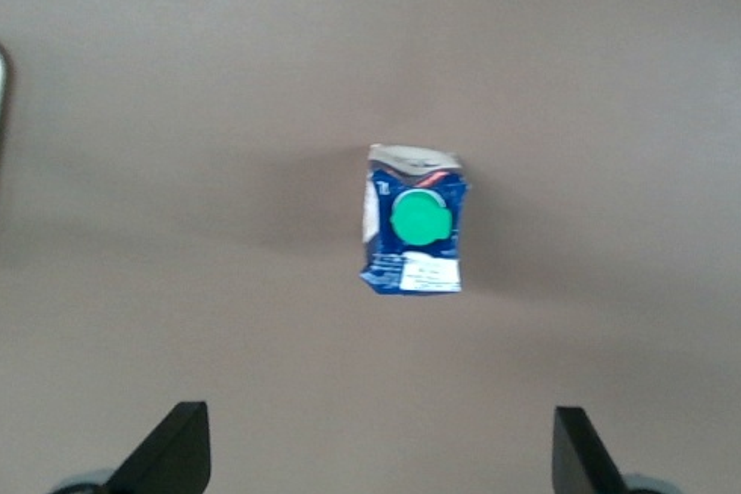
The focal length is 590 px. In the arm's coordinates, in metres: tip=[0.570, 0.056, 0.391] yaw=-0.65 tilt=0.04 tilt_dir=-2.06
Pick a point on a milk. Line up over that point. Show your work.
Milk: pixel (413, 239)
Where the gripper would land: (402, 257)
Gap right in the image ≈ 0.007 m
Gap up in the image ≈ 0.011 m
Image right, in the arm's axes = (cos(yaw), sin(yaw)) = (cos(-0.65), sin(-0.65)) = (0.796, -0.605)
Image up, in the arm's axes = (-sin(yaw), cos(yaw)) = (0.605, 0.796)
Move = gap right · image right + gap up · image up = 0.007 · (0.796, -0.605) + 0.011 · (0.605, 0.796) = (0.012, 0.005) m
Target = tip + move = (0.570, 0.056) + (0.012, 0.005) = (0.582, 0.061) m
Length of the move = √(0.012² + 0.005²) = 0.013 m
Lined up before the move (within 0.02 m)? 0.013 < 0.02, so yes
